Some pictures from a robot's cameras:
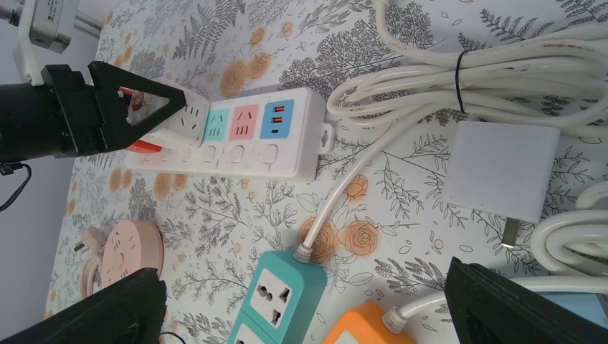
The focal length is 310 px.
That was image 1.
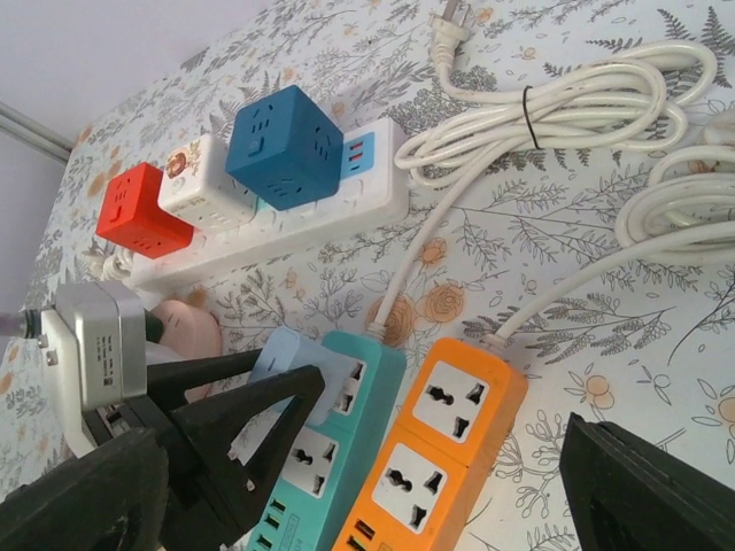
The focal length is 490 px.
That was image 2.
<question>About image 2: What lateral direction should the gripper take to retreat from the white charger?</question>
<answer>right</answer>
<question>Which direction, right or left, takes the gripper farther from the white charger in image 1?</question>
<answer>left</answer>
